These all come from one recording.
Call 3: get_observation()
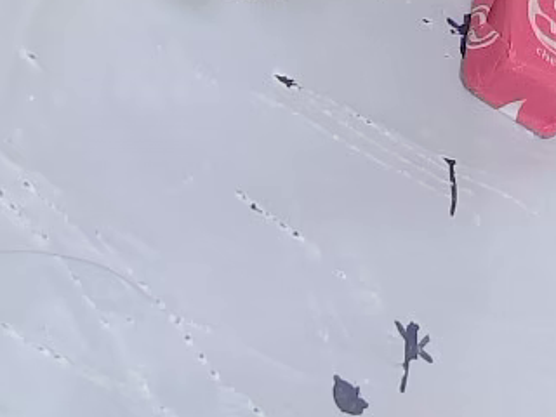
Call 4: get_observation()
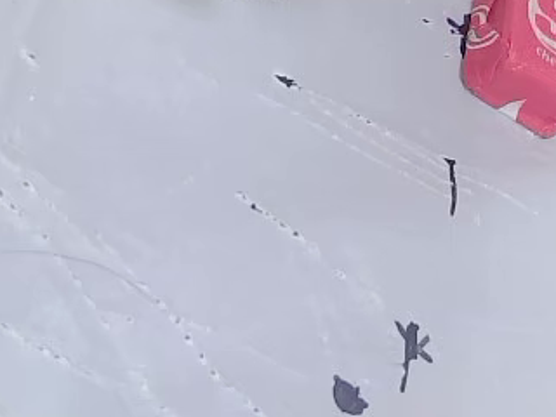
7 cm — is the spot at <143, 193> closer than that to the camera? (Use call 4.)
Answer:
Nope.
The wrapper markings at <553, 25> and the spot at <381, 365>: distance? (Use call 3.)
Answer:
Looks like 16 cm.
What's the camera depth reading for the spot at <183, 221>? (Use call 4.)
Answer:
Close to 14 cm.
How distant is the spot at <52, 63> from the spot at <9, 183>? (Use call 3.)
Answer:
roughly 4 cm
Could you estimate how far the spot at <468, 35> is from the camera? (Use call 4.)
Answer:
The depth is 18 cm.
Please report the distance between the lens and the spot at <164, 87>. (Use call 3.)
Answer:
14 cm from the camera.
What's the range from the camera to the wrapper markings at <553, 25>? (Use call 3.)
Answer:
17 cm from the camera.
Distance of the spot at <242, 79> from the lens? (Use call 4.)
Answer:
Estimated at 15 cm.
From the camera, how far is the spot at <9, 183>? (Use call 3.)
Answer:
Somewhere near 12 cm.
